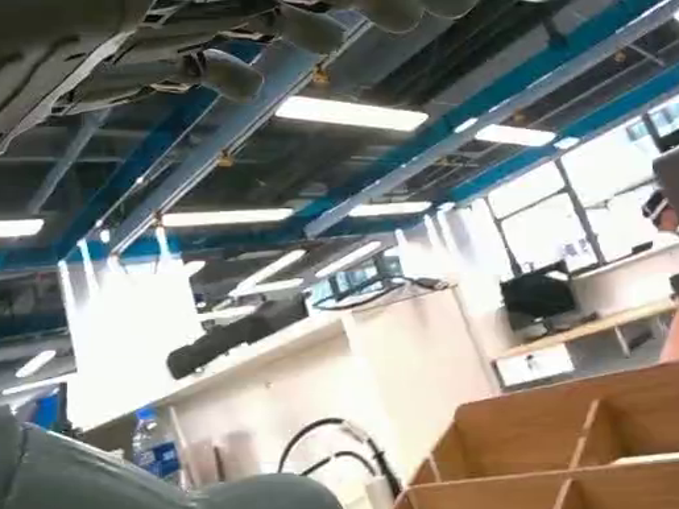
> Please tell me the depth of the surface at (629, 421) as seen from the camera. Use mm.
About 271 mm.
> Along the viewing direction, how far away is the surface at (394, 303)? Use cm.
About 63.5 cm.
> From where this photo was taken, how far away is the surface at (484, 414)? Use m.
About 0.331 m.
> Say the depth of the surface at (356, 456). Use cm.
About 72.0 cm.
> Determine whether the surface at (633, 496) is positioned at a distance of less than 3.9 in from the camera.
No.
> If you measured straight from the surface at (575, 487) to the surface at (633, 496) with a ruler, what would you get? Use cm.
About 2.3 cm.
